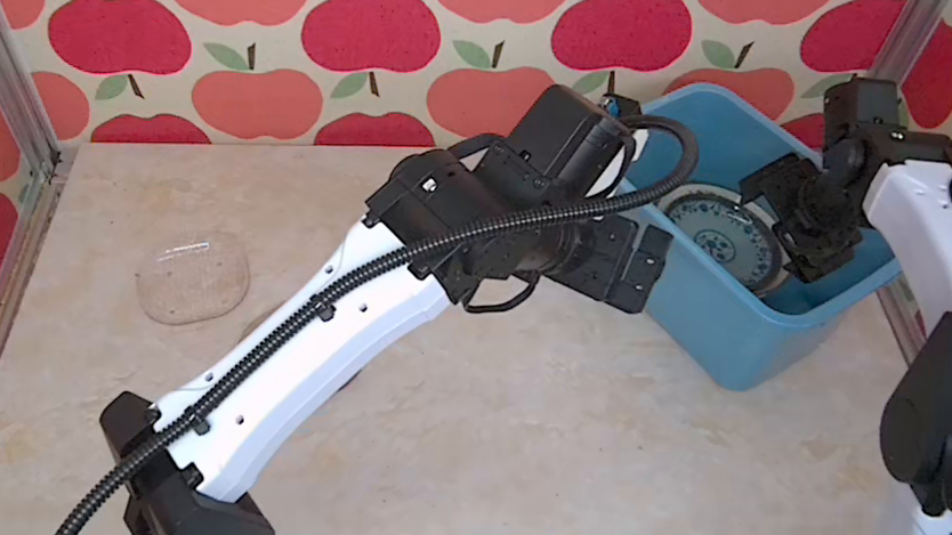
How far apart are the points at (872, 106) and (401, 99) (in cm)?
61.8
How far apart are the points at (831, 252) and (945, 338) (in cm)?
33.8
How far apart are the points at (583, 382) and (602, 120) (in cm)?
55.1
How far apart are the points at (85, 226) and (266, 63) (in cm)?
34.3
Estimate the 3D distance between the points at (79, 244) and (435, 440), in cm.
55.3
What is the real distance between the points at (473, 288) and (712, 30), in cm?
78.0
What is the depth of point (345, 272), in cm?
47.3
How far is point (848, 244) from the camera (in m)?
0.856
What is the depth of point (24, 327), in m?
1.051
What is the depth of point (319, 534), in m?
0.888
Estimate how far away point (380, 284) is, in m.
0.477
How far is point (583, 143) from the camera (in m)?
0.523
